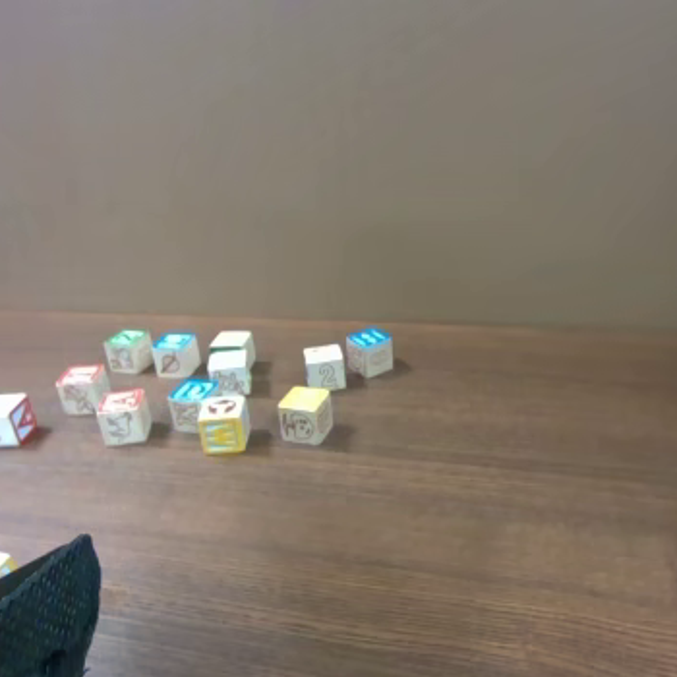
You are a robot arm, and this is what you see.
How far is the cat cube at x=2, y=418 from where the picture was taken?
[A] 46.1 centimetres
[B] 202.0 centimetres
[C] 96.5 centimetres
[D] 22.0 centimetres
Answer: [A] 46.1 centimetres
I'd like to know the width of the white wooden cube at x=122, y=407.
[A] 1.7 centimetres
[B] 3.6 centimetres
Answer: [B] 3.6 centimetres
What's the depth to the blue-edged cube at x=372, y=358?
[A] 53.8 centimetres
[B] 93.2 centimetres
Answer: [A] 53.8 centimetres
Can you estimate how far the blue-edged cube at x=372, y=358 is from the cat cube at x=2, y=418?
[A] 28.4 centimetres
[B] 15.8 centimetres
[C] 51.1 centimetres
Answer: [A] 28.4 centimetres
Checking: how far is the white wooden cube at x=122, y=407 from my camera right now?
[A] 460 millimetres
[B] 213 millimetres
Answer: [A] 460 millimetres
